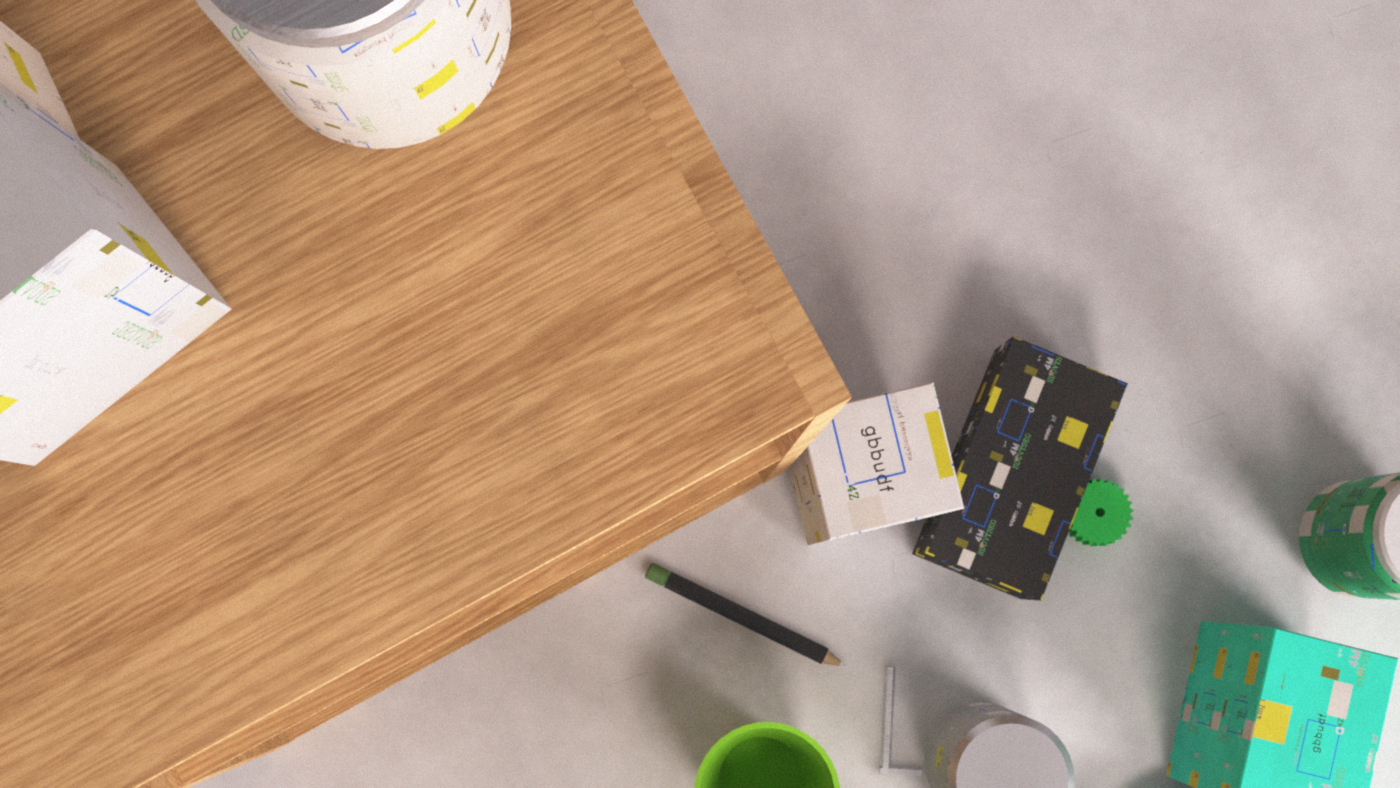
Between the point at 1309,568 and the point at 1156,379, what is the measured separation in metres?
0.138

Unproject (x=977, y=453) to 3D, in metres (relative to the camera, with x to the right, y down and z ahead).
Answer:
(0.151, 0.032, 1.196)

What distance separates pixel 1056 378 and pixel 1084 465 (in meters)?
0.050

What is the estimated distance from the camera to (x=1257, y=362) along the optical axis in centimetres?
127.8

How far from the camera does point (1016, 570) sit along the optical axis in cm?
119.1

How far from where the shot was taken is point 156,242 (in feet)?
2.223

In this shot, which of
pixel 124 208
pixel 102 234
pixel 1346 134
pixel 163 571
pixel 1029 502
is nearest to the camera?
pixel 102 234

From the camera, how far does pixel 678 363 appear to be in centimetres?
73.6

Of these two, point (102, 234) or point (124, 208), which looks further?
point (124, 208)

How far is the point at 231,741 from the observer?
98.5 centimetres

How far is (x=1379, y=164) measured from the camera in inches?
50.69

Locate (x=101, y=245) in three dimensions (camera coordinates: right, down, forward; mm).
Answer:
(-158, -39, 582)

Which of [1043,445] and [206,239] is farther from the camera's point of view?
[1043,445]

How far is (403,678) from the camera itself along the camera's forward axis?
1.247 meters

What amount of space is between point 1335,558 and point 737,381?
0.578 meters

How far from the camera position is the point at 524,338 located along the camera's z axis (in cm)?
73.7

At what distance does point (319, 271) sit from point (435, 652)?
0.544 metres
